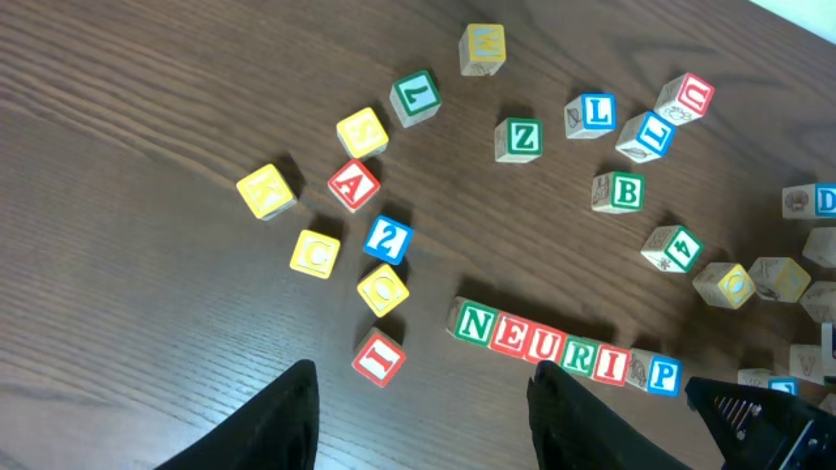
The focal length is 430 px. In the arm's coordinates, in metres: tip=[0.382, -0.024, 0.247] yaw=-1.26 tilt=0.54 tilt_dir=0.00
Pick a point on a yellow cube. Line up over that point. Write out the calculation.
Yellow cube: pixel (382, 289)
Spot straight below the gripper: (363, 297)
Offset right in the image ≈ 0.014 m
Offset up in the image ≈ 0.006 m
Image right, in the arm's axes = (cos(yaw), sin(yaw)) = (cos(-1.26), sin(-1.26)) = (0.306, -0.952)
Image up, in the arm's axes = (-sin(yaw), cos(yaw)) = (0.952, 0.306)
Move = offset right * image right + offset up * image up = 0.014 * (0.306, -0.952) + 0.006 * (0.952, 0.306) = (0.010, -0.011) m
Target = tip + move = (0.382, -0.024) + (0.010, -0.011) = (0.392, -0.035) m
Distance to move = sqrt(0.010^2 + (-0.011)^2) = 0.015 m
Lined up to begin with (within 0.02 m)? 0.015 < 0.02, so yes
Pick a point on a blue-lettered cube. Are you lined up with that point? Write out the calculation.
Blue-lettered cube: pixel (645, 139)
Spot straight below the gripper: (363, 297)
Offset right in the image ≈ 0.234 m
Offset up in the image ≈ 0.134 m
Image right, in the arm's axes = (cos(yaw), sin(yaw)) = (cos(-1.26), sin(-1.26)) = (0.306, -0.952)
Image up, in the arm's axes = (-sin(yaw), cos(yaw)) = (0.952, 0.306)
Move = offset right * image right + offset up * image up = 0.234 * (0.306, -0.952) + 0.134 * (0.952, 0.306) = (0.199, -0.182) m
Target = tip + move = (0.382, -0.024) + (0.199, -0.182) = (0.581, -0.206) m
Distance to move = sqrt(0.199^2 + (-0.182)^2) = 0.270 m
Lined up (within 0.02 m)? 0.270 >= 0.02, so no
